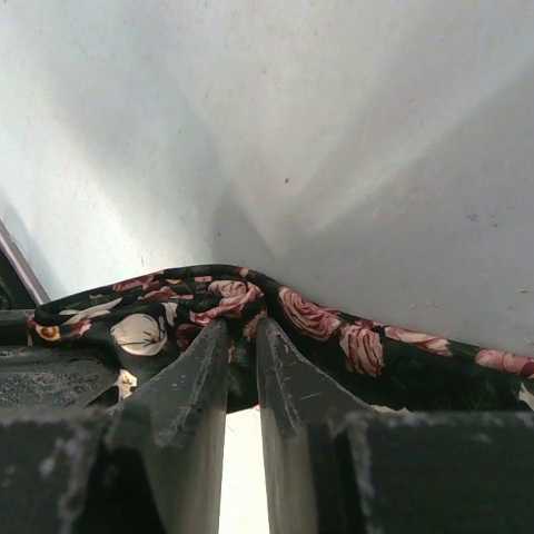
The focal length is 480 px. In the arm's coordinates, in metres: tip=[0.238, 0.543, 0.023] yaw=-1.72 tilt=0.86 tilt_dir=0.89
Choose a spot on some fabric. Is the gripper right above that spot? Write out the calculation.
Fabric: at (407, 369)
Going straight down, the gripper lands at: (265, 310)
Error right in the image: about 0.054 m
Error up in the image: about 0.012 m, after correcting for the viewing angle (in raw pixels, the point is below the landing spot)
Image right, in the arm's axes = (cos(yaw), sin(yaw)) = (cos(-1.72), sin(-1.72)) = (-0.149, -0.989)
Image up, in the arm's axes = (-sin(yaw), cos(yaw)) = (0.989, -0.149)
Move = error right * image right + error up * image up = 0.054 * (-0.149, -0.989) + 0.012 * (0.989, -0.149) = (0.004, -0.055) m
Target = tip + move = (0.238, 0.543) + (0.004, -0.055) = (0.242, 0.488) m
Distance to move = sqrt(0.004^2 + (-0.055)^2) = 0.055 m
Lined up (within 0.02 m)? 0.055 >= 0.02, so no
